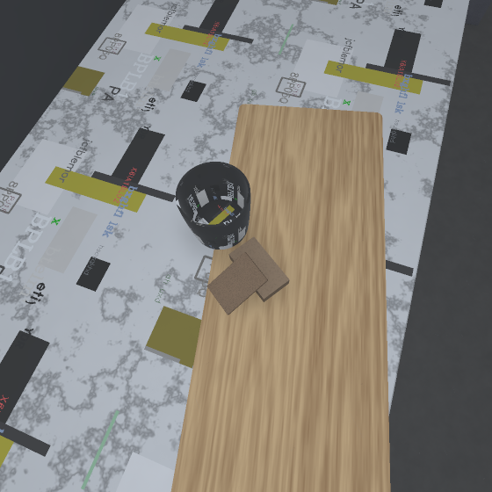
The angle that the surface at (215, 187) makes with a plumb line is 5 deg.
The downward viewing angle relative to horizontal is 68 deg.
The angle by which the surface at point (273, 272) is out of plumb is 90 deg.
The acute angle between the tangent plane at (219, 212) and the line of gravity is 90 deg.
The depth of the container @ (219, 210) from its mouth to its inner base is 8.7 centimeters.
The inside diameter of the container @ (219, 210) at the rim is 9.2 centimeters.
